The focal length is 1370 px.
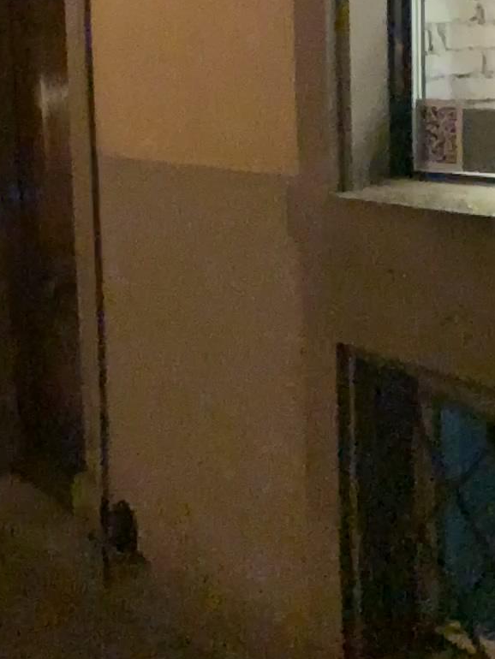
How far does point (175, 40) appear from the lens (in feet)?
13.2

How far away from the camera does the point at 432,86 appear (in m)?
3.72

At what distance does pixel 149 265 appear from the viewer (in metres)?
4.36

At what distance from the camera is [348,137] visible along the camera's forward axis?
11.0 feet

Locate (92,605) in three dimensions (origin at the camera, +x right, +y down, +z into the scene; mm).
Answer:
(-513, 902, 4578)

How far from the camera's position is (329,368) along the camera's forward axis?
350cm

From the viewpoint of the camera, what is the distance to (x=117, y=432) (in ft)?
15.7

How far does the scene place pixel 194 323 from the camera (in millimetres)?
4148

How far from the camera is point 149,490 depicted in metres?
4.61

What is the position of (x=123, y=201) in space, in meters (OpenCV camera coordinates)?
(-0.40, -0.42, 4.48)

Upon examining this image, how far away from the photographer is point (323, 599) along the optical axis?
368 centimetres
